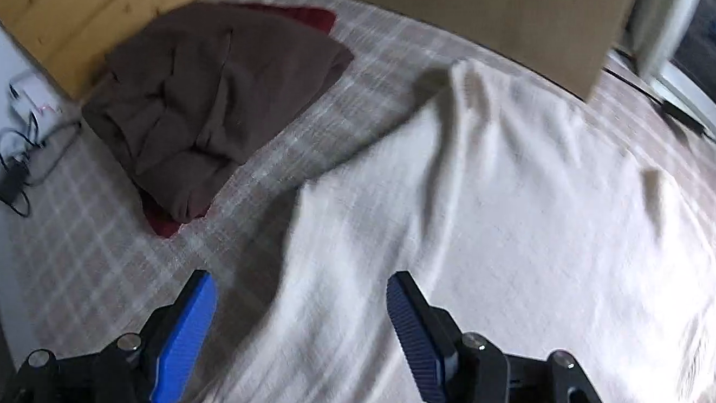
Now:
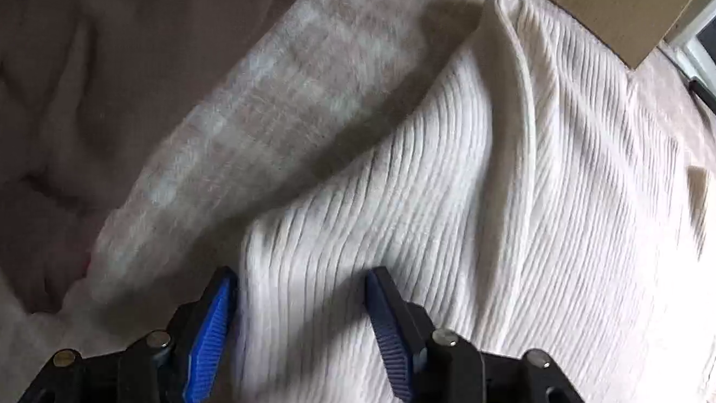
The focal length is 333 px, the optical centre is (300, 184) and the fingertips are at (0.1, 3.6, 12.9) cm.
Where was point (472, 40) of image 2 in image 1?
[439, 94]
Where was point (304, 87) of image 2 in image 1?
[341, 123]
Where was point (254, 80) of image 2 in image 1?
[315, 119]
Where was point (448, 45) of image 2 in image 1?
[429, 99]
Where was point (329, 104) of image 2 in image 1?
[353, 132]
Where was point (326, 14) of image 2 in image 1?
[358, 83]
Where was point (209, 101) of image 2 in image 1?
[289, 129]
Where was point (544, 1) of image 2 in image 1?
[508, 63]
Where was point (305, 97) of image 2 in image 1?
[341, 128]
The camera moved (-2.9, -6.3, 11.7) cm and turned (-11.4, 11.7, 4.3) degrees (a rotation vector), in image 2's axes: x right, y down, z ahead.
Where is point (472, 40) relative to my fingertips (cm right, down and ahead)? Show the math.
In image 1: (439, 94)
Lens distortion: too large to triangulate
Depth ≈ 13.8 cm
Right of the camera ≈ 8.5 cm
Down from the camera ≈ -7.2 cm
Offset = (right, down, depth) - fingertips = (8.5, -7.2, 13.8) - (0.1, 3.6, 12.9) = (8.4, -10.8, 0.9) cm
If I closed now, would that point be between the fingertips? no
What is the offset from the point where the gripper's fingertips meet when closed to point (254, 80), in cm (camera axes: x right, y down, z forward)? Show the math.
In image 1: (315, 119)
Lens distortion: too large to triangulate
Depth ≈ 15.9 cm
Right of the camera ≈ -2.3 cm
Down from the camera ≈ -5.2 cm
Offset = (right, down, depth) - fingertips = (-2.3, -5.2, 15.9) - (0.1, 3.6, 12.9) = (-2.4, -8.8, 3.0) cm
If I closed now, would that point be between the fingertips? no
